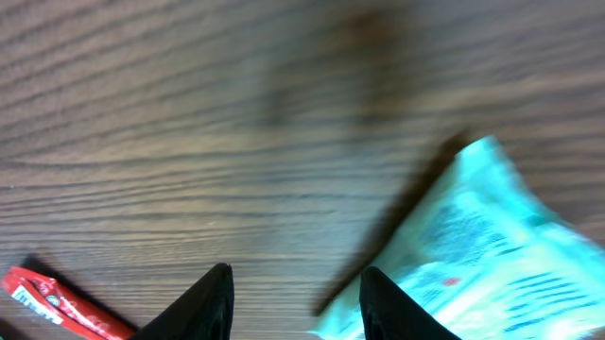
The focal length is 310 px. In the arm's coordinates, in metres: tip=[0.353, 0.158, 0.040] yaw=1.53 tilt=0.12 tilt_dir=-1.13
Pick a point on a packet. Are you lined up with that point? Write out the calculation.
Packet: at (490, 261)
Where the gripper would land: (311, 197)
Gap right in the image ≈ 0.074 m
Gap up in the image ≈ -0.015 m
Image right, in the arm's axes = (cos(yaw), sin(yaw)) = (cos(1.53), sin(1.53)) = (0.041, 0.999)
Image up, in the arm's axes = (-sin(yaw), cos(yaw)) = (-0.999, 0.041)
Move = gap right * image right + gap up * image up = 0.074 * (0.041, 0.999) + (-0.015) * (-0.999, 0.041) = (0.018, 0.073) m
Target = tip + move = (0.353, 0.158) + (0.018, 0.073) = (0.371, 0.231) m
Distance to move = sqrt(0.018^2 + 0.073^2) = 0.075 m
Lined up (within 0.02 m)? 0.075 >= 0.02, so no
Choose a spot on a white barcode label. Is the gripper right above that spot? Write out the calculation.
White barcode label: at (22, 296)
Where the gripper would land: (311, 197)
Gap right in the image ≈ -0.175 m
Gap up in the image ≈ -0.081 m
Image right, in the arm's axes = (cos(yaw), sin(yaw)) = (cos(1.53), sin(1.53)) = (0.041, 0.999)
Image up, in the arm's axes = (-sin(yaw), cos(yaw)) = (-0.999, 0.041)
Move = gap right * image right + gap up * image up = -0.175 * (0.041, 0.999) + (-0.081) * (-0.999, 0.041) = (0.074, -0.178) m
Target = tip + move = (0.353, 0.158) + (0.074, -0.178) = (0.427, -0.020) m
Distance to move = sqrt(0.074^2 + (-0.178)^2) = 0.193 m
Lined up (within 0.02 m)? 0.193 >= 0.02, so no
